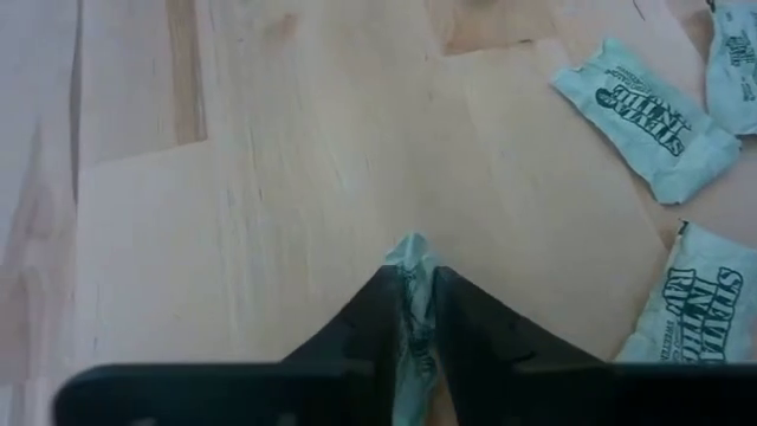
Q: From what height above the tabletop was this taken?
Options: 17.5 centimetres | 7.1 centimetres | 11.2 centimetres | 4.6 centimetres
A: 11.2 centimetres
